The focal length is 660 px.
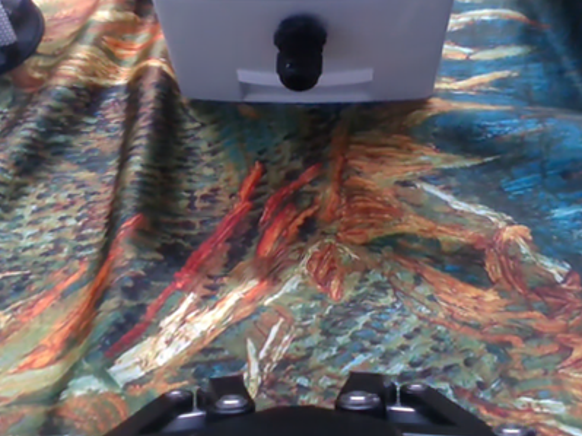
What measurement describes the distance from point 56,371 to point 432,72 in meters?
0.274

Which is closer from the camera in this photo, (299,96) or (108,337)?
(108,337)

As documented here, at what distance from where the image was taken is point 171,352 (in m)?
0.346

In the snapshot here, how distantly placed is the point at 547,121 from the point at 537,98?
36 mm

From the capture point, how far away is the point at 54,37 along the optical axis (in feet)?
1.541

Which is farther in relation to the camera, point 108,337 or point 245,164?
point 245,164

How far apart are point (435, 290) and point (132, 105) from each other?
22.4 centimetres

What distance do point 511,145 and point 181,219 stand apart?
201 mm

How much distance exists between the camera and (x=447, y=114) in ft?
1.347

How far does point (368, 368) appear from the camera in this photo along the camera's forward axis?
1.109 feet

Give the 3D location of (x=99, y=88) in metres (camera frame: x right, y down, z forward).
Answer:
(-0.126, -0.086, 0.437)

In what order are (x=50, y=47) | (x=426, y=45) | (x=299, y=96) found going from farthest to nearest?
(x=50, y=47) > (x=299, y=96) > (x=426, y=45)

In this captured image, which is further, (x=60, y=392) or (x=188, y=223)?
(x=188, y=223)

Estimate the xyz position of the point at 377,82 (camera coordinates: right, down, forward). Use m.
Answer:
(0.054, -0.085, 0.408)

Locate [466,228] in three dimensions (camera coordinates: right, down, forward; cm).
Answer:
(10.0, 0.6, 37.3)

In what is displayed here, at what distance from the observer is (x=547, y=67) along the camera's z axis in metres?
0.434

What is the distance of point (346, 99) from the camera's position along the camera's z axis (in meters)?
0.424

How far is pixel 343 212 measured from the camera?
0.384m

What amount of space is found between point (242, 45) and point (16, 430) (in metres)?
0.236

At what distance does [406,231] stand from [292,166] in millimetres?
80

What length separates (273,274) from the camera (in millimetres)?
366

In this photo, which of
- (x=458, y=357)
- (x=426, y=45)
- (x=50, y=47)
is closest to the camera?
(x=458, y=357)

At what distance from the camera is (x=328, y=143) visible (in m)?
0.409
